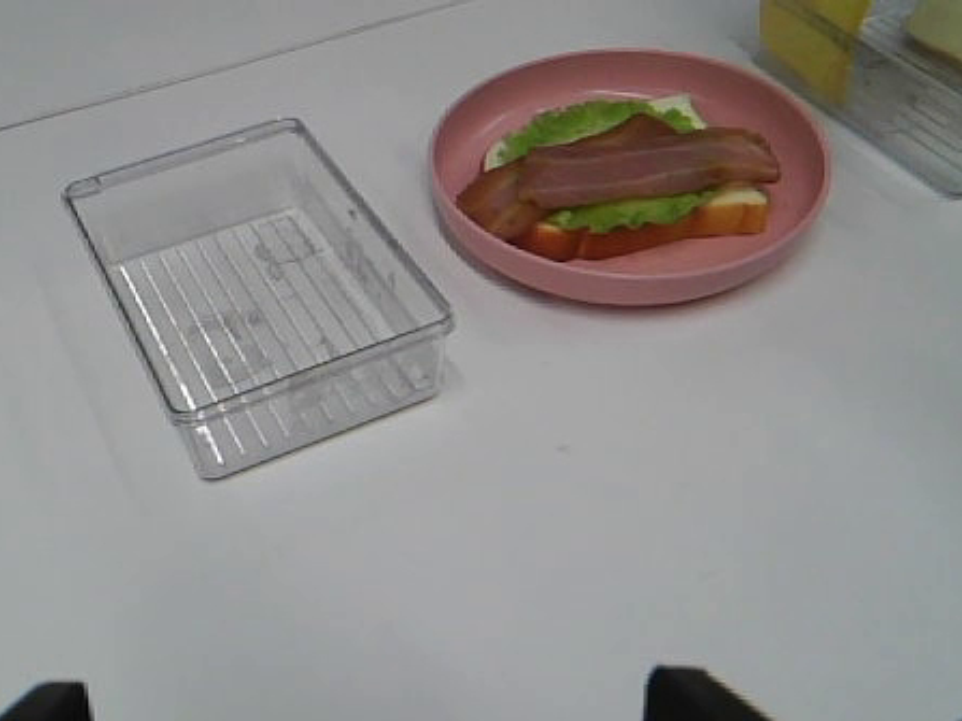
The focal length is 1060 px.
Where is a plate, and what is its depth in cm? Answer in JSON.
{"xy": [687, 270], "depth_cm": 54.2}
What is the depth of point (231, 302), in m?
0.556
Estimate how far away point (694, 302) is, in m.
0.534
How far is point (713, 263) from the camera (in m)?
0.543
